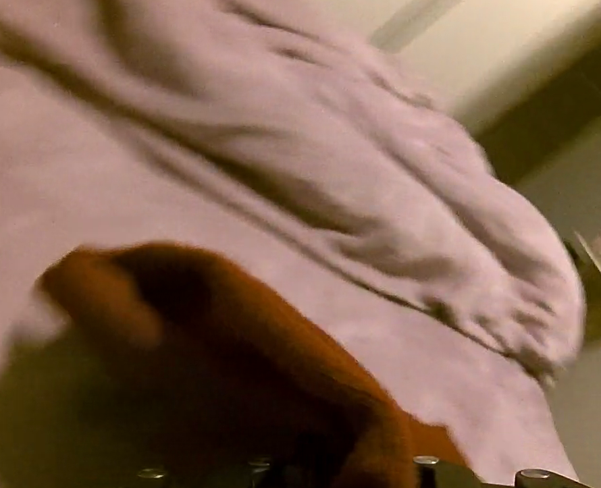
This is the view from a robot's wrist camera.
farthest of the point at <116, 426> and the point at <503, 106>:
the point at <503, 106>
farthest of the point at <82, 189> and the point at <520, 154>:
the point at <520, 154>
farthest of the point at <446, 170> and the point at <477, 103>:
the point at <477, 103>
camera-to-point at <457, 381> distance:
591 mm
